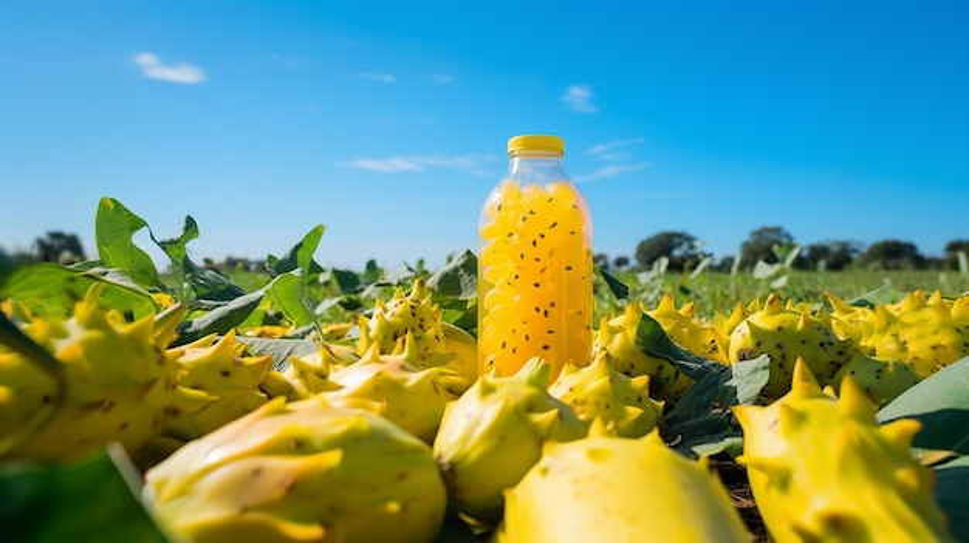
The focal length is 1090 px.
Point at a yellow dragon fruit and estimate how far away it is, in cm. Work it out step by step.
Location: (499, 437)
Opposite edges: (451, 505), (550, 365)
Apparent size = sqrt((550 - 451)**2 + (505 - 365)**2) = 171 px
Physical size ~ 8.2 cm
Distance from the camera = focal length * physical size / apparent size = 1090 * 8.2 / 171 = 52.3 cm
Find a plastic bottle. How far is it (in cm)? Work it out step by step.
Location: (534, 265)
Opposite edges: (537, 135), (550, 379)
Apparent size = sqrt((550 - 537)**2 + (379 - 135)**2) = 244 px
Physical size ~ 17.6 cm
Distance from the camera = focal length * physical size / apparent size = 1090 * 17.6 / 244 = 78.6 cm
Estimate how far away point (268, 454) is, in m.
0.457
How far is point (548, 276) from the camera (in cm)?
78.0
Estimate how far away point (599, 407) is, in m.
0.586
